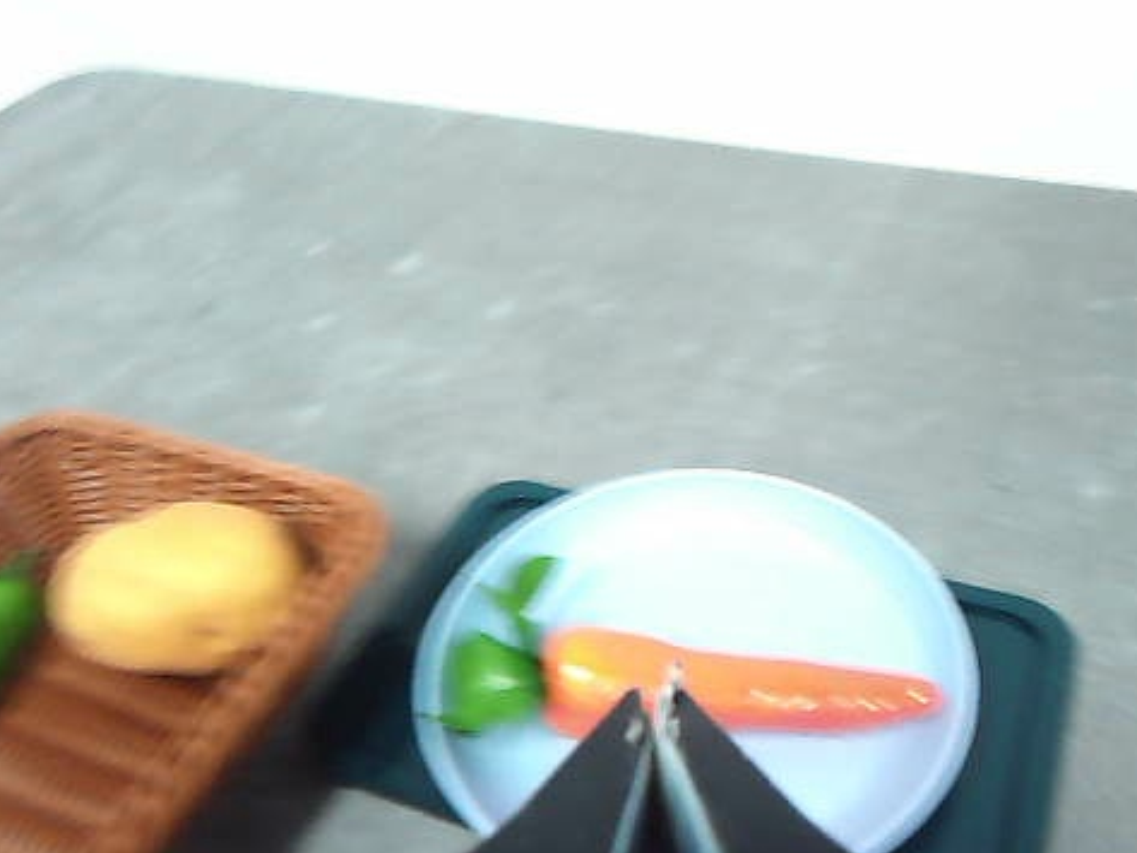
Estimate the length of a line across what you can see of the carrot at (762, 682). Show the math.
Physical span ≈ 13.8 cm
Edges: (544, 682), (931, 682)
Span in the image = 931 - 544 = 387 px
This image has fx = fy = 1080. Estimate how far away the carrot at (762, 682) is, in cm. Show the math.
Distance from the camera = focal length × physical span / span in the image = 1080 × 13.8 / 387 = 38.5 cm
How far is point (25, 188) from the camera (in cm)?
76.1
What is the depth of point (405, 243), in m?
0.680
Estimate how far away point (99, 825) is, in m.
0.384
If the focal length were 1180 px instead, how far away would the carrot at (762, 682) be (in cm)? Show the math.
Distance from the camera = focal length × physical span / span in the image = 1180 × 13.8 / 387 = 42.1 cm
